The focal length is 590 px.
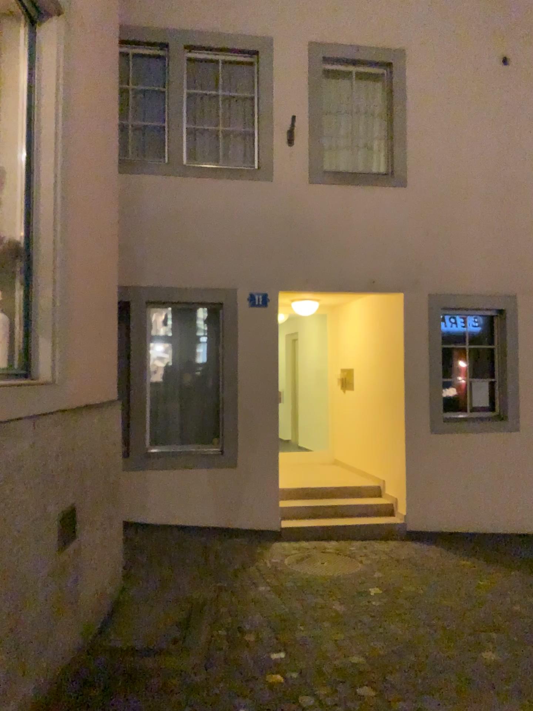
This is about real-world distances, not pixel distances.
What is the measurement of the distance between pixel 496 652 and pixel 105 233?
147 inches

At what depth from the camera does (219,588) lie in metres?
4.47

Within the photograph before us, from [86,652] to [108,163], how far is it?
3.19 m

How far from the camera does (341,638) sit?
3.62 meters

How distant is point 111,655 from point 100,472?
3.70 feet

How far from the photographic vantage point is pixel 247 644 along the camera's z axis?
352 centimetres

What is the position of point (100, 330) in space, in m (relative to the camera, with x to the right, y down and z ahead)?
(-1.14, -0.12, 4.10)

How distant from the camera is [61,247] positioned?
321cm

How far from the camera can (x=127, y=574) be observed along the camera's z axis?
15.2 feet

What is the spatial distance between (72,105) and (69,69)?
0.72ft

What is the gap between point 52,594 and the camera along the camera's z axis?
292cm

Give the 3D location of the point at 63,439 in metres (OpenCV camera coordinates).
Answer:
(-1.08, 0.49, 3.17)

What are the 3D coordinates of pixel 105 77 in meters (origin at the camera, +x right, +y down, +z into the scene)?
(-1.11, -1.87, 4.12)

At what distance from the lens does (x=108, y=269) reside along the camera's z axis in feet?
14.3

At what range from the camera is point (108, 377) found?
4.31 metres

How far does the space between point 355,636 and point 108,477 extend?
1982mm

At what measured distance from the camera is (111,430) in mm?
4414
